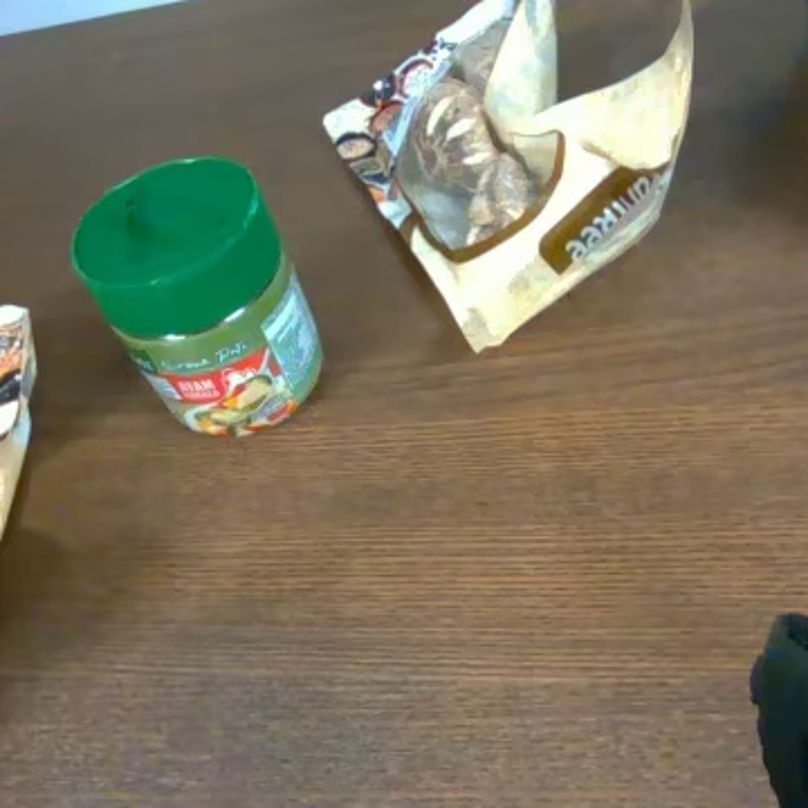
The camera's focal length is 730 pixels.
Looking through the camera, the pale snack bag at (517, 180) is about twelve inches away.
Looking through the camera, the green-lidded jar is about nine inches away.
End to end, the green-lidded jar spans about four inches.
The span of the green-lidded jar from edge to edge is two inches.
